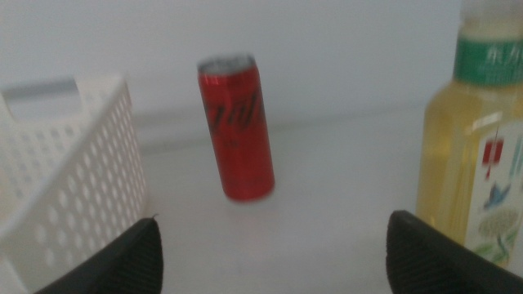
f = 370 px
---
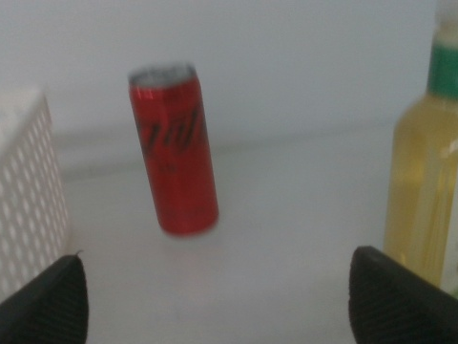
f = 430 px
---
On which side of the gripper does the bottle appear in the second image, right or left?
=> right
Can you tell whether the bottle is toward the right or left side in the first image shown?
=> right
